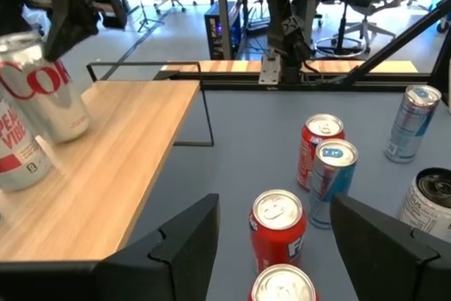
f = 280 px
What tool-frame translation puts the tip on the red-and-white can at pixel column 35, row 80 in inches? A rough figure will do. Use signs: + is right and up and forward. (-10, +1, +9)
Given the gripper's current pointing direction, how far ahead of the fingertips is the red can at pixel column 277, row 219 in inches? A rough figure will do. 6
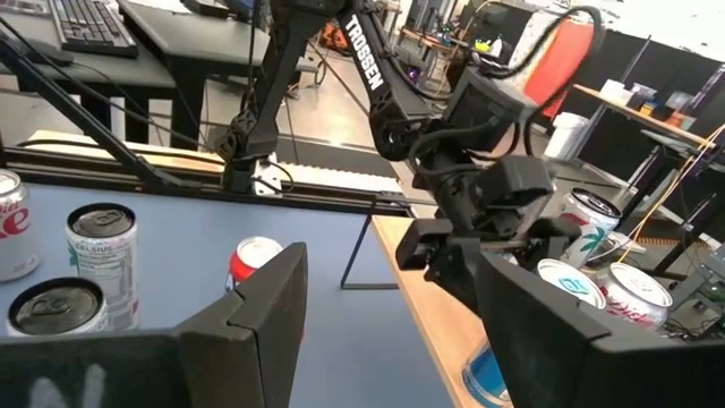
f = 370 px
What tool-frame translation puts the tip on the slim blue can at pixel column 482, row 373 in inches? A rough figure will do. Positive means right and up and forward. (+4, -8, +6)
Given the gripper's current pointing direction, how far ahead of the fingertips is the red can at pixel column 257, row 248 in inches? A rough figure will do. 11
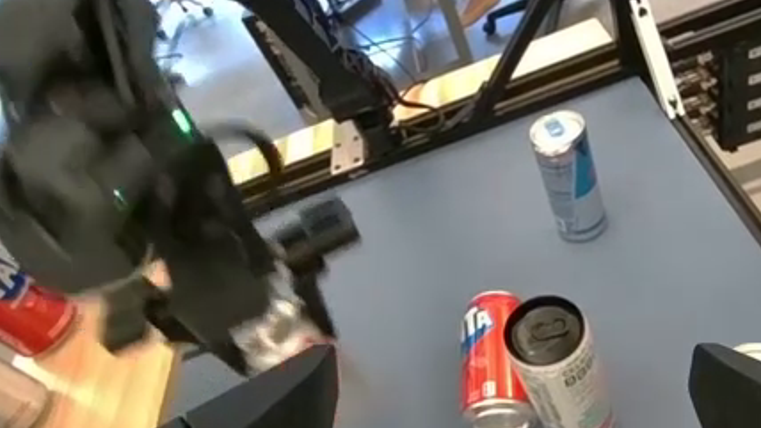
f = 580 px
Given the gripper's current pointing direction, how far ahead of the fingertips is the tall can at pixel column 496, row 407 in inches? A rough figure will do. 11
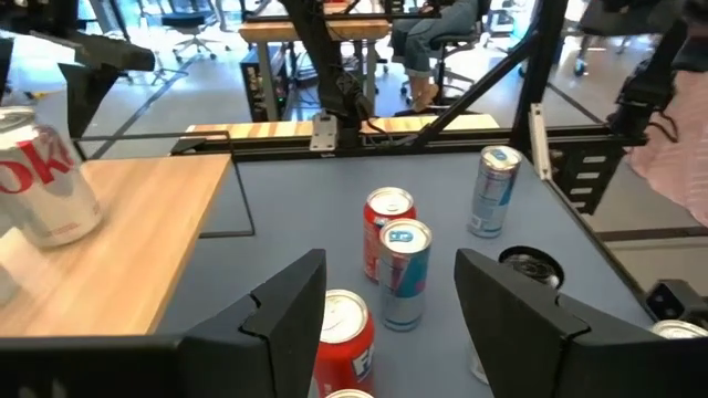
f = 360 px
Given the gripper's current pointing direction, how far ahead of the fingertips is the red-and-white can at pixel column 48, row 198 in inches? A rough figure will do. 8
